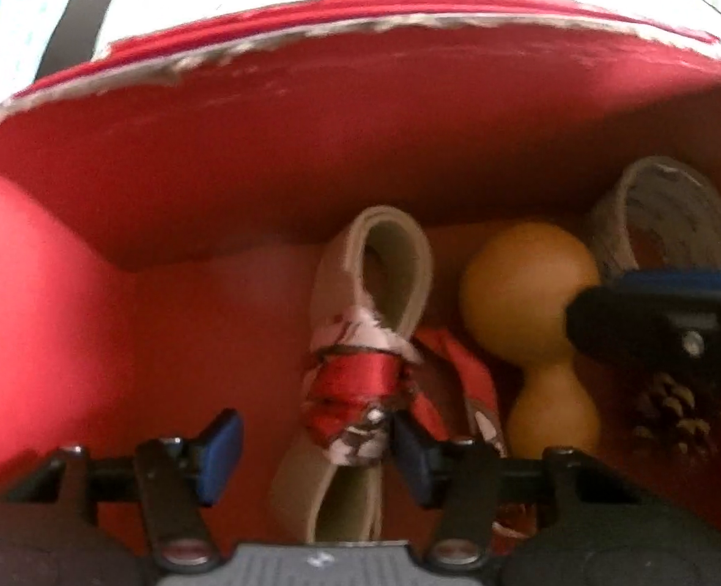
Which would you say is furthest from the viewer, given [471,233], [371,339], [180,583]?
[471,233]

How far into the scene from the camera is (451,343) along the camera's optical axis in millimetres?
164

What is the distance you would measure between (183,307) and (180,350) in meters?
0.018

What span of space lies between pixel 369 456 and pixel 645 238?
0.160 metres

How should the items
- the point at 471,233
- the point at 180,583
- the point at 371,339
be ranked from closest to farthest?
1. the point at 180,583
2. the point at 371,339
3. the point at 471,233

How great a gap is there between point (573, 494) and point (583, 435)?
0.079 meters

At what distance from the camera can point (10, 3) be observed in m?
0.241

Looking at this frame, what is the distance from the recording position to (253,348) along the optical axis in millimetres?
179

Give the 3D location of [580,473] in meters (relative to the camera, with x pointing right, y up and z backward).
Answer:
(0.047, -0.037, -0.083)

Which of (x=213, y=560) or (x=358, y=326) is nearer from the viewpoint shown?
(x=213, y=560)

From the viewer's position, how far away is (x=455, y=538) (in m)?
0.066

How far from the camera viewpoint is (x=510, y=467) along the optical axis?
0.301 feet

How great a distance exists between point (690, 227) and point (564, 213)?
0.203 feet

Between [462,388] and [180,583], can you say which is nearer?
[180,583]

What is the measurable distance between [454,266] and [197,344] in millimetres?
109

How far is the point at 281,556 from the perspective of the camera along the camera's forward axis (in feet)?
0.195

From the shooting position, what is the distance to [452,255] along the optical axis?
18.4cm

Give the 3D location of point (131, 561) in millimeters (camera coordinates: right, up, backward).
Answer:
(-33, -39, -52)

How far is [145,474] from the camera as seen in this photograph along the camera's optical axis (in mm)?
81

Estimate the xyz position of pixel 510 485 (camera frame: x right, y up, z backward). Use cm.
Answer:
(3.3, -4.1, -8.9)

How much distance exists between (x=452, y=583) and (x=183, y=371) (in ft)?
0.487

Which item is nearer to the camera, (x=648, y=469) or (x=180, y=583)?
(x=180, y=583)

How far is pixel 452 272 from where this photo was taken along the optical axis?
0.182m
